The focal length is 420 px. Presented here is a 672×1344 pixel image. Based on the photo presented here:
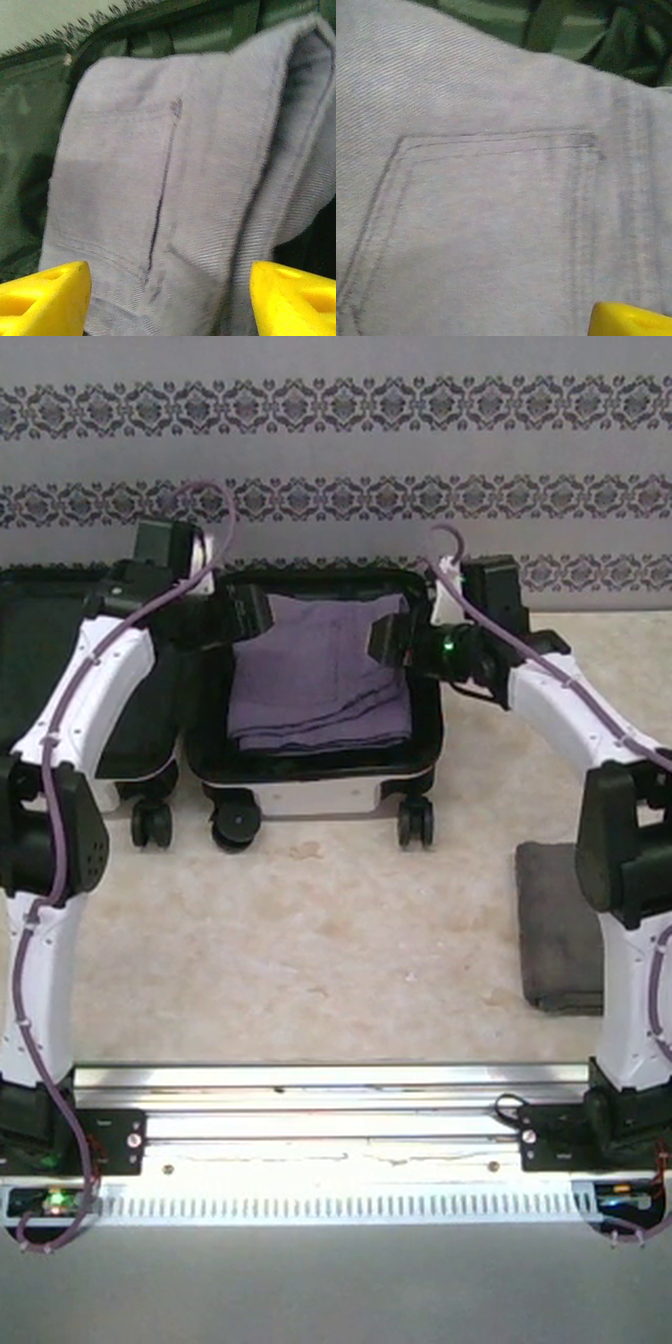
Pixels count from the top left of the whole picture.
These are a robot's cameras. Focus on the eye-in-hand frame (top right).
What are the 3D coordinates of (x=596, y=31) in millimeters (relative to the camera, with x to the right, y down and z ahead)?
(63, -94, 294)

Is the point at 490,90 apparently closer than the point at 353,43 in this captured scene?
No

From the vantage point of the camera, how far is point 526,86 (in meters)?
0.210

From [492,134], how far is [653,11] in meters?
0.176

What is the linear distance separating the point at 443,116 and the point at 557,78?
2.99 inches

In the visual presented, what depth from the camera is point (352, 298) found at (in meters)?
0.151

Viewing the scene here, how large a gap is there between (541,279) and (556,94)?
9.6 centimetres

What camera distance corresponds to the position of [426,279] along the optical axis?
0.174 m

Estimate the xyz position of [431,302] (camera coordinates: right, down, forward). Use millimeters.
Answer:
(-31, 58, 175)

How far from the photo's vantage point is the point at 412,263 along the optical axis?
17.0cm

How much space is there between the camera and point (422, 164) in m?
0.174

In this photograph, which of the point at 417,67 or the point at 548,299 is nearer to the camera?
the point at 417,67

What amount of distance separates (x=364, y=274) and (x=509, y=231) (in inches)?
2.95

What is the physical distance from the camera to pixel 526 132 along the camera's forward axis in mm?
210

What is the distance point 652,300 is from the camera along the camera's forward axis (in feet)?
0.729

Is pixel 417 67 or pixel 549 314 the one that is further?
pixel 549 314

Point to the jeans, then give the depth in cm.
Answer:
(493, 230), 19.8 cm

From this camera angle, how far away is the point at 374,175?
15.8cm
